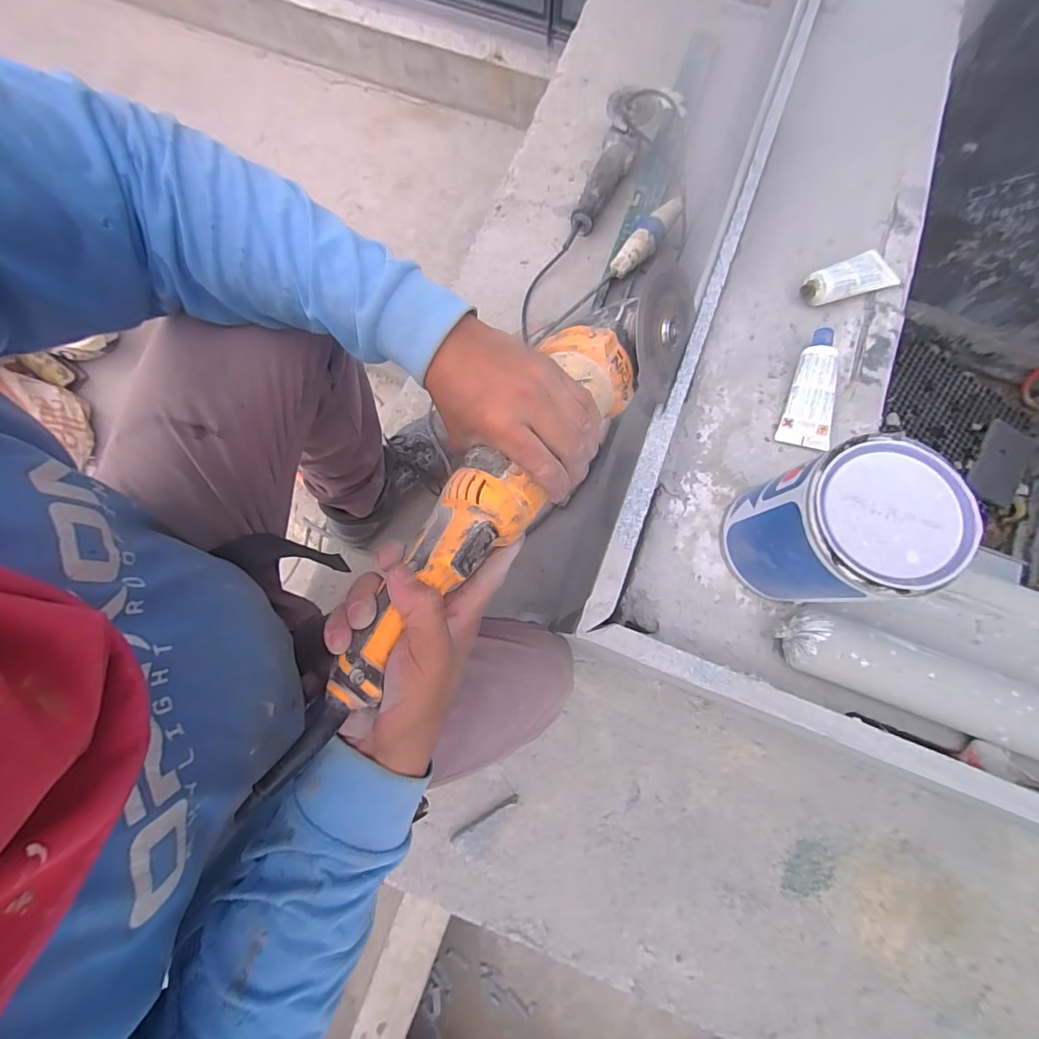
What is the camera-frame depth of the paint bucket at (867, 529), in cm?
33.7
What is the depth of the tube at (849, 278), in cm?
45.1
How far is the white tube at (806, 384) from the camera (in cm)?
42.3
